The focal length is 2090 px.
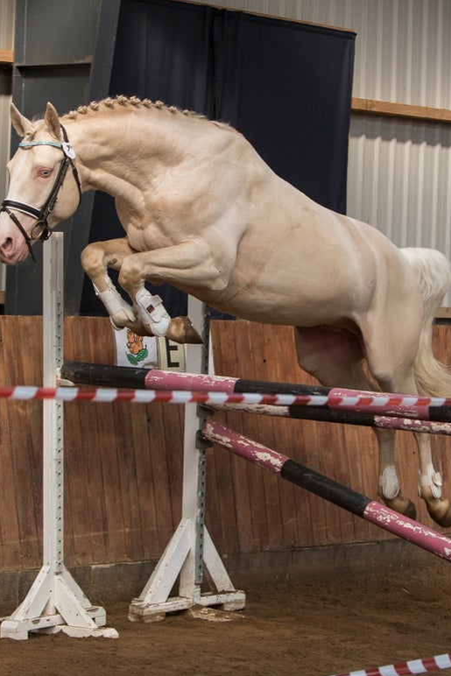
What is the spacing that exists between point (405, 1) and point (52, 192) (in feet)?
39.9

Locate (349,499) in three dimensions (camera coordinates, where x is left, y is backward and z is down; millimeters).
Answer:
(-526, -8842, 683)

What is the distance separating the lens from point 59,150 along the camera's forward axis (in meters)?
8.13

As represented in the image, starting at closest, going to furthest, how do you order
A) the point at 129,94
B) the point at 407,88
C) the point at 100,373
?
the point at 100,373 < the point at 129,94 < the point at 407,88

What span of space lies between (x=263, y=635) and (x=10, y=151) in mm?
6089

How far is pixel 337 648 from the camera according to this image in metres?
9.83

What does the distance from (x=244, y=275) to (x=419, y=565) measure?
5.74 m

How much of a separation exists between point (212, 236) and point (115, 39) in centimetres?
553

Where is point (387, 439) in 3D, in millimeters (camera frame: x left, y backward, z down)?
(-875, -11298, 547)

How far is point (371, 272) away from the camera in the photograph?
9.80m

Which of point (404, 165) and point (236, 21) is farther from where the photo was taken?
point (404, 165)

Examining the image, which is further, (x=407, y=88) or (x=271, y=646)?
(x=407, y=88)

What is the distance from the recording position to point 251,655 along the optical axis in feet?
30.9

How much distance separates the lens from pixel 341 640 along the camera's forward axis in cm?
1019

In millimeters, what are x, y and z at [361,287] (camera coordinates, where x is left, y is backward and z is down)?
(-628, -9677, -233)

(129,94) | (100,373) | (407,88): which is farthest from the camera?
(407,88)

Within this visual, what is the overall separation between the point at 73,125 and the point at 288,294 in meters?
1.29

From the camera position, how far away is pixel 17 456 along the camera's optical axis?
10.9 metres

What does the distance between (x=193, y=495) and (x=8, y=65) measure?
5.41 metres

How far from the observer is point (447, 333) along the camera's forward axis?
14.8 m

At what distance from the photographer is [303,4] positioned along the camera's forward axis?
18425 mm

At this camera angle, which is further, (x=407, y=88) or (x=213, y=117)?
(x=407, y=88)

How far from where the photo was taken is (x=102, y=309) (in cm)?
1601
